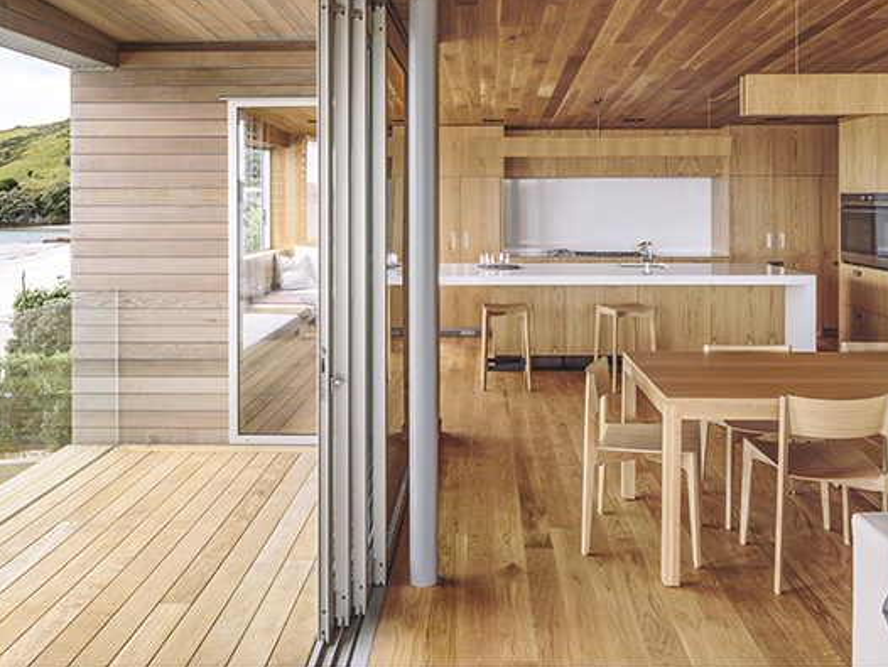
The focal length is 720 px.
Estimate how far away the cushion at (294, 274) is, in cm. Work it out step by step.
Edge pixels: (278, 271), (316, 271)
True size ≈ 24.1 cm
Size in the image = 316 − 278 = 38 px
Depth = focal length × true size / size in the image = 720 × 24.1 / 38 = 456.6 cm
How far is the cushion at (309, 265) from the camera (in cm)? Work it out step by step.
Edge pixels: (316, 245), (316, 284)
True size ≈ 24.8 cm
Size in the image = 284 − 245 = 39 px
Depth = focal length × true size / size in the image = 720 × 24.8 / 39 = 457.8 cm
